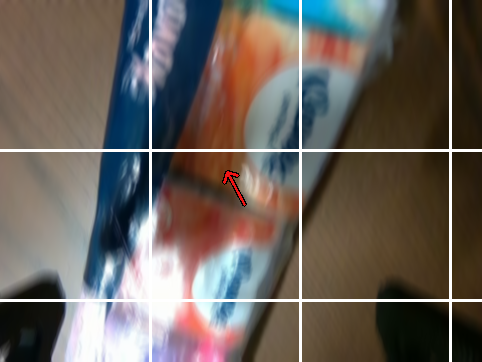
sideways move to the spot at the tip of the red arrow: Right by 0.3 cm.
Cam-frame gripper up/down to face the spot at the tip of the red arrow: Up.
